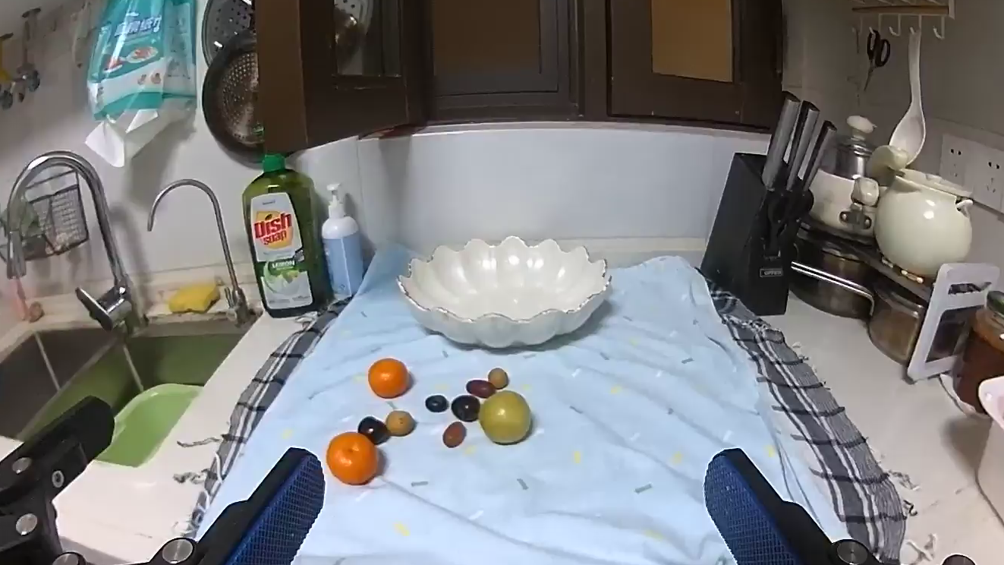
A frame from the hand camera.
Drawing a vertical line through the green fruit located at 505,418, how many of the dish soap bottle located at 278,201 and the green fruit located at 505,418 lie strictly to its right in the picture: one or none?
Options: none | one
none
Poking the dish soap bottle located at 278,201 so it moves away from the image's vertical centre line: left or right side?
Options: left | right
right
